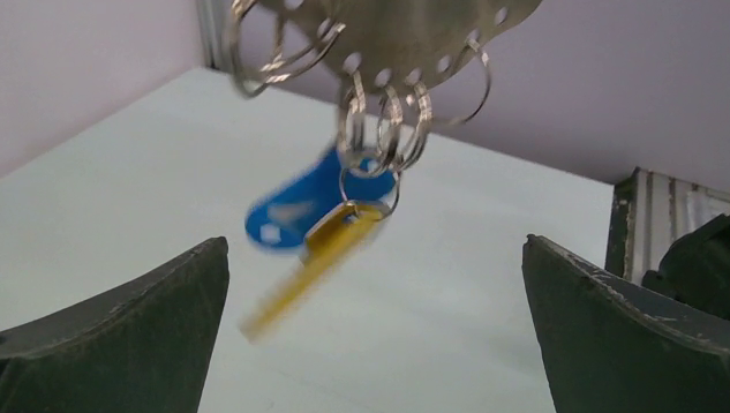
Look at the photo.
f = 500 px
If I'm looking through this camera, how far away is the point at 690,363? 0.069 m.
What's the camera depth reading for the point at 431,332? 0.477 m.
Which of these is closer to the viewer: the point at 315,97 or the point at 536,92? The point at 536,92.
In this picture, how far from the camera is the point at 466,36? 0.114 m.
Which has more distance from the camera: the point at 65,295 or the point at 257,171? The point at 257,171.
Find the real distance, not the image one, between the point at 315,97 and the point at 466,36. 0.766 m.
